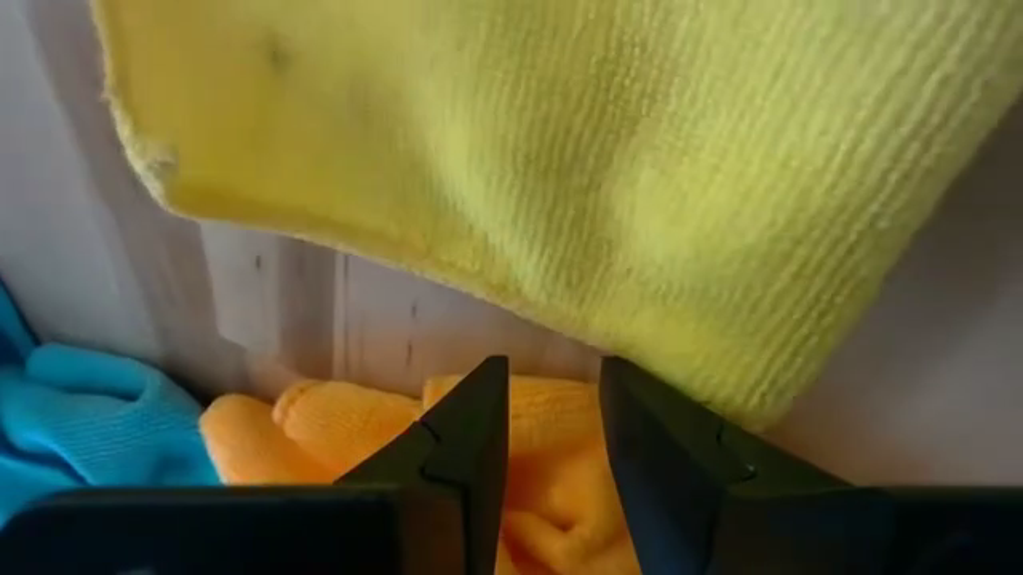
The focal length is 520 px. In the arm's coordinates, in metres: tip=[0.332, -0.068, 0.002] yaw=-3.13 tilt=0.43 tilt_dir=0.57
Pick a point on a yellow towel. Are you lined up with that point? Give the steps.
Yellow towel: pixel (659, 166)
Spot straight below the gripper: (576, 353)
Gap right in the picture ≈ 0.013 m
Gap up in the picture ≈ 0.046 m
Picture right, in the arm's axes = (cos(yaw), sin(yaw)) = (cos(-3.13), sin(-3.13)) = (-1.000, -0.012)
Picture up, in the arm's axes = (-sin(yaw), cos(yaw)) = (0.012, -1.000)
Move = gap right × picture right + gap up × picture up = 0.013 × (-1.000, -0.012) + 0.046 × (0.012, -1.000) = (-0.012, -0.046) m
Goal = tip + move = (0.332, -0.068) + (-0.012, -0.046) = (0.320, -0.114) m
Length of the move = √((-0.012)² + (-0.046)²) = 0.048 m
Lined up (within 0.02 m)? 0.048 ≥ 0.02, so no
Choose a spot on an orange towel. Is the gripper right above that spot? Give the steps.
Orange towel: pixel (296, 441)
Spot straight below the gripper: (576, 353)
Gap right in the picture ≈ -0.073 m
Gap up in the picture ≈ -0.039 m
Picture right, in the arm's axes = (cos(yaw), sin(yaw)) = (cos(-3.13), sin(-3.13)) = (-1.000, -0.012)
Picture up, in the arm's axes = (-sin(yaw), cos(yaw)) = (0.012, -1.000)
Move = gap right × picture right + gap up × picture up = -0.073 × (-1.000, -0.012) + (-0.039) × (0.012, -1.000) = (0.073, 0.040) m
Goal = tip + move = (0.332, -0.068) + (0.073, 0.040) = (0.405, -0.028) m
Length of the move = √(0.073² + 0.040²) = 0.083 m
Lined up (within 0.02 m)? 0.083 ≥ 0.02, so no
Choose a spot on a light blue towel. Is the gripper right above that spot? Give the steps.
Light blue towel: pixel (98, 416)
Spot straight below the gripper: (576, 353)
Gap right in the picture ≈ -0.165 m
Gap up in the picture ≈ -0.060 m
Picture right, in the arm's axes = (cos(yaw), sin(yaw)) = (cos(-3.13), sin(-3.13)) = (-1.000, -0.012)
Picture up, in the arm's axes = (-sin(yaw), cos(yaw)) = (0.012, -1.000)
Move = gap right × picture right + gap up × picture up = -0.165 × (-1.000, -0.012) + (-0.060) × (0.012, -1.000) = (0.164, 0.062) m
Goal = tip + move = (0.332, -0.068) + (0.164, 0.062) = (0.496, -0.006) m
Length of the move = √(0.164² + 0.062²) = 0.175 m
Lined up (within 0.02 m)? 0.175 ≥ 0.02, so no
